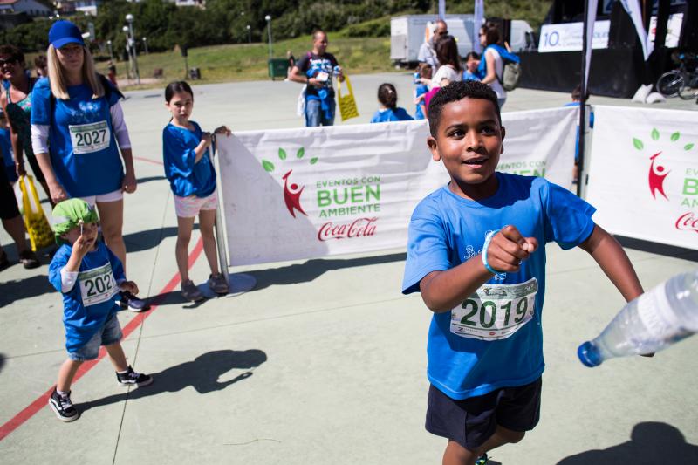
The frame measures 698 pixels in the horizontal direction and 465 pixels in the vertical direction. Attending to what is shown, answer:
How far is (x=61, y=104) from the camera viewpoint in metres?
3.98

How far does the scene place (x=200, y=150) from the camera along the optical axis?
430 cm

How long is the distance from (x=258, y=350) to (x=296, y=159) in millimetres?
1794

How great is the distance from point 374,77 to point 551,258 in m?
27.2

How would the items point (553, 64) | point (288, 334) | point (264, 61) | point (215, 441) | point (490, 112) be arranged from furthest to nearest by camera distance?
1. point (264, 61)
2. point (553, 64)
3. point (288, 334)
4. point (215, 441)
5. point (490, 112)

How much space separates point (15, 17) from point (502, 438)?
37.7m

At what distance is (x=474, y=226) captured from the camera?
183 centimetres

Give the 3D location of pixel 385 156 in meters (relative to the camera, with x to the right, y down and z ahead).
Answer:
(0.33, -0.70, 5.01)

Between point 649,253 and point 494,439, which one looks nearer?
point 494,439

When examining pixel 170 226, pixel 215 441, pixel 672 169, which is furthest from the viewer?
pixel 170 226

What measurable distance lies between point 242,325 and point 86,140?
183cm

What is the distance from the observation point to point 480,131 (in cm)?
179

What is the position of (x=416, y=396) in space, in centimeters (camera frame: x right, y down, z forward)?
(40, 97, 322)

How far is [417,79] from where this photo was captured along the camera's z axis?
8.70 m

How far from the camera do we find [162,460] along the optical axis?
2.82 metres

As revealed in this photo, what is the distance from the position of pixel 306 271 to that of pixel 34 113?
2570 mm

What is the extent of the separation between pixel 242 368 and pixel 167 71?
5826 cm

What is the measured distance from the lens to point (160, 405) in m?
3.27

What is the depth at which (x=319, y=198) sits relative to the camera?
497 cm

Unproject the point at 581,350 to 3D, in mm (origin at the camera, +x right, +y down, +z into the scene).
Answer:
(700, 355, 1637)

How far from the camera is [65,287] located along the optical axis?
2.93m

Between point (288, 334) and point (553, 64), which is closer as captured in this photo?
point (288, 334)

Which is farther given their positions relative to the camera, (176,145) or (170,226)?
(170,226)
